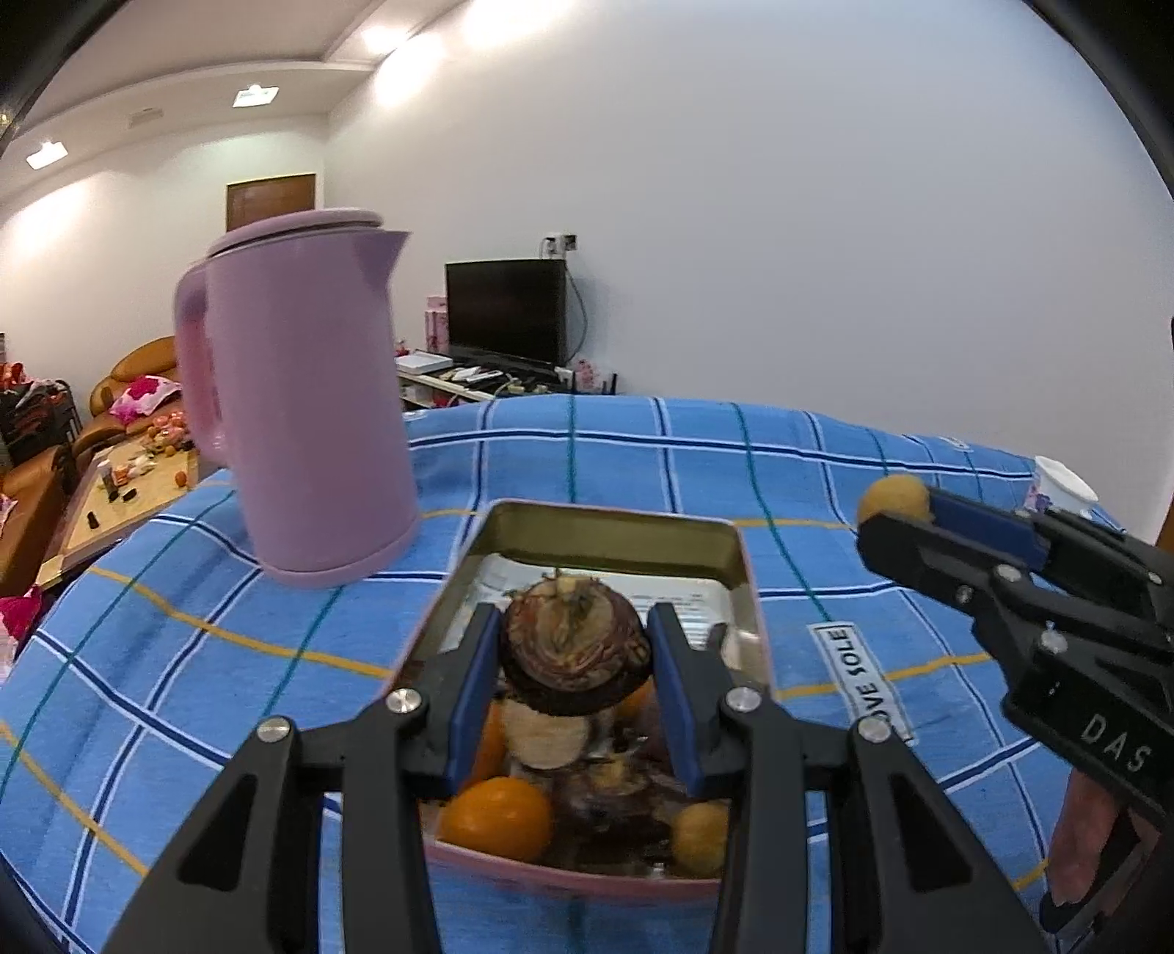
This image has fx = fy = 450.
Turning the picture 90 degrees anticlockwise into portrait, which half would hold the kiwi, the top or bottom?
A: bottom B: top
B
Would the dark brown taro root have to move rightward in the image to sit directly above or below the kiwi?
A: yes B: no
A
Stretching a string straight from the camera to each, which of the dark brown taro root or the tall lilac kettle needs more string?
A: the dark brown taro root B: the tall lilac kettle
B
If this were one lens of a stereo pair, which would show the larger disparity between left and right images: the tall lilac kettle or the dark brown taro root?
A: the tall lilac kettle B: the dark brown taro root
B
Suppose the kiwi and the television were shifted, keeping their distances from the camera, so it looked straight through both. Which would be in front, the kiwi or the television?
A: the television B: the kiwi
B
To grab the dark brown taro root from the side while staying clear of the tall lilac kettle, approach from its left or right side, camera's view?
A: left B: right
B
